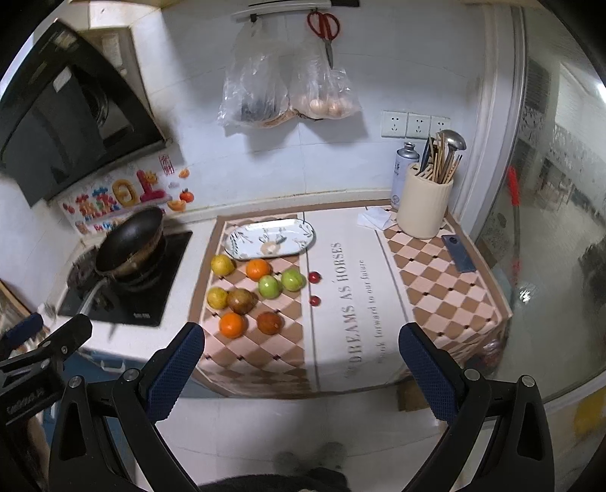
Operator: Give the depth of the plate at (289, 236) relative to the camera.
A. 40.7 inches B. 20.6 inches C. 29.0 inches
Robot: C
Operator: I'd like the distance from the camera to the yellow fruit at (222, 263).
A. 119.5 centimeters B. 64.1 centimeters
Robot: B
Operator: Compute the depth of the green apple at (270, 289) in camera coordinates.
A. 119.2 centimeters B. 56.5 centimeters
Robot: B
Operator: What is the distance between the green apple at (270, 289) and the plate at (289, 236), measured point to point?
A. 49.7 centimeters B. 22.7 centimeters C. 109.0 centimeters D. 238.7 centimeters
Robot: B
